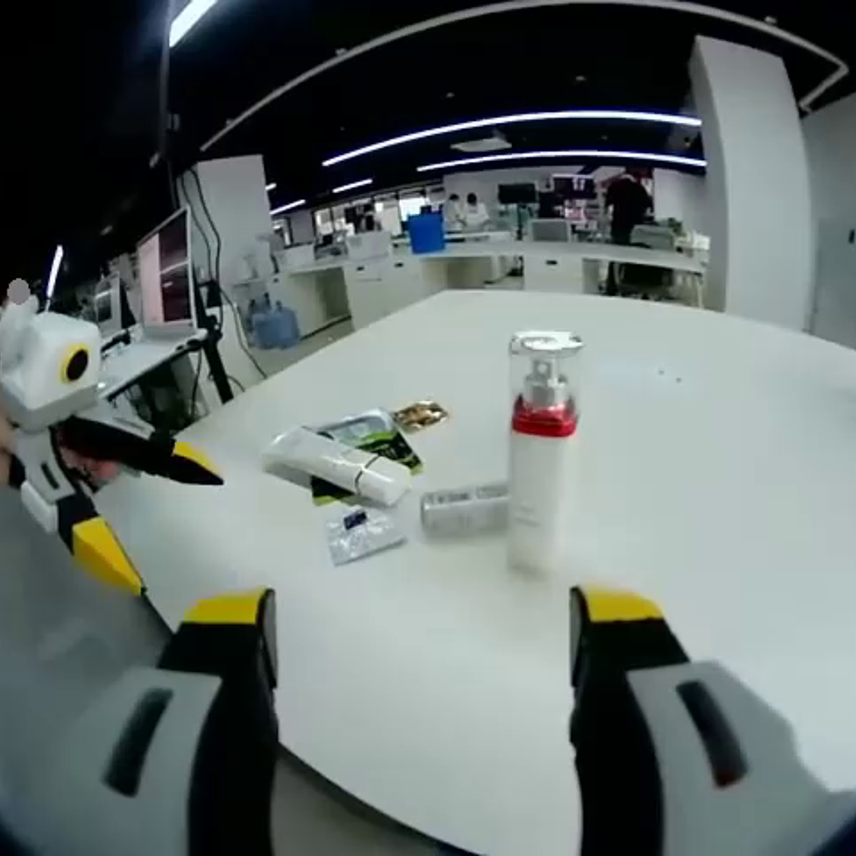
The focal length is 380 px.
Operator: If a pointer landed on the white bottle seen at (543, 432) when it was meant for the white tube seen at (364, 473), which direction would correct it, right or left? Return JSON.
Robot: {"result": "left"}
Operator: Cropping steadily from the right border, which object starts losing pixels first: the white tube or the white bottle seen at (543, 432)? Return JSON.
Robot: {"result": "the white bottle"}
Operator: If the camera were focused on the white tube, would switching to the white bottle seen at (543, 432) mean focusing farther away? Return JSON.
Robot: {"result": "no"}
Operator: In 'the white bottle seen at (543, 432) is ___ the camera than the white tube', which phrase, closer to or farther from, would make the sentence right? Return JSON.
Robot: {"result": "closer to"}
